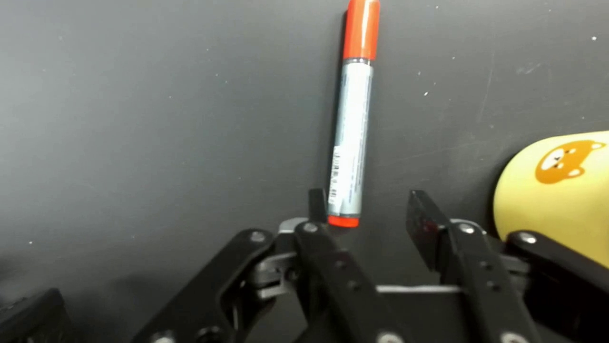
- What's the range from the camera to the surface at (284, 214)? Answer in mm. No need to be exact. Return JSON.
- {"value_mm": 207}
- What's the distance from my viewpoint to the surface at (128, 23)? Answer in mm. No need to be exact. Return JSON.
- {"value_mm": 191}
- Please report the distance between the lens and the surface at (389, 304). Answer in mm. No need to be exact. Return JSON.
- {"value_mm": 90}
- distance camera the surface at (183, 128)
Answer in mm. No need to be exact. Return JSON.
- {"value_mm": 197}
